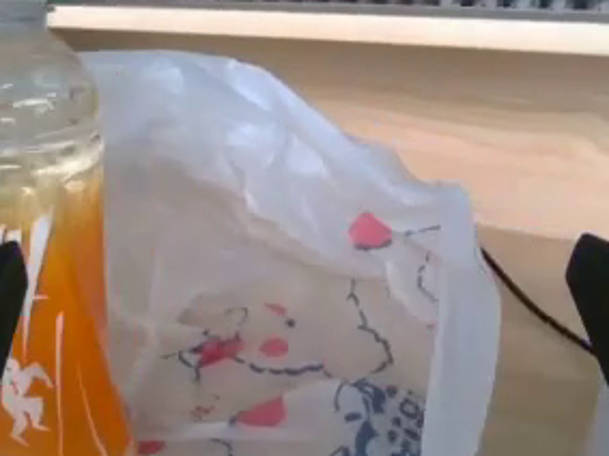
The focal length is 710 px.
> I need to know if pixel x=429, y=252 is closer than 22 cm to the camera. Return a boolean.
false
> How far from the camera would you say pixel x=35, y=130 is? Tell me briefly.
Approximately 22.8 cm.
> I'd like to know which is nearer the camera: pixel x=183, y=147 or pixel x=65, y=147. Tell me briefly.
The nearer one is pixel x=65, y=147.
> How far off is pixel x=89, y=437 from whoever took this picture? Tell me briefly.
Roughly 27.5 cm.
> depth of pixel x=530, y=211
Tell me briefly.
It's 61.1 cm away.
> Say how far pixel x=65, y=147 is from pixel x=35, y=130. Tell me briefly.
Looks like 1.2 cm.
> Pixel x=278, y=201 is less than 23 cm from camera, true? Return a boolean.
false
> How far apart, point to point, are pixel x=89, y=437 and pixel x=278, y=201? Tell me briefly.
Roughly 17.5 cm in a straight line.
